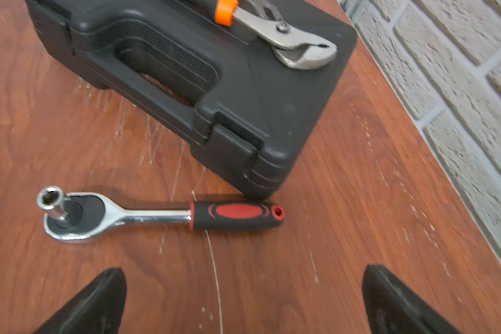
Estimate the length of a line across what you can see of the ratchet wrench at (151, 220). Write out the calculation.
Actual size ≈ 12.1 cm
Edges: (44, 212), (262, 229)
Size in the image = sqrt((262 - 44)^2 + (229 - 212)^2) = 219 px
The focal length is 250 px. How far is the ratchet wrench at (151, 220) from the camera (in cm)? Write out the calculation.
Depth = focal length * actual size / size in the image = 250 * 12.1 / 219 = 13.8 cm
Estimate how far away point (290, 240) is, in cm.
18.4
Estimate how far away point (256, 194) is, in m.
0.175
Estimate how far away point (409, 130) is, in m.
0.288
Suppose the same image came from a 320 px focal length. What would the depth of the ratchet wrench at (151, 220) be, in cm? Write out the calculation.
Depth = focal length * actual size / size in the image = 320 * 12.1 / 219 = 17.7 cm
